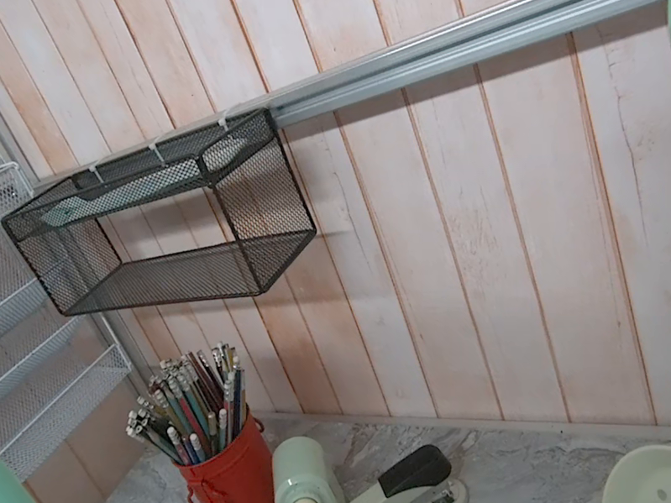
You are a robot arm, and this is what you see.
What's the 3D distance the spot at pixel 243,491 to the spot at pixel 603,23? No need to be exact. Roughly 20 in
how much further is the spot at pixel 549,340 than the spot at pixel 584,78 from the cam
No need to be exact. Roughly 5 in
Give me the depth of the stapler @ 400,501. No need to be exact. Roughly 21 in
Give me the direct distance from the stapler @ 400,501 to the spot at pixel 311,185. No need to be exact. Roughly 12 in
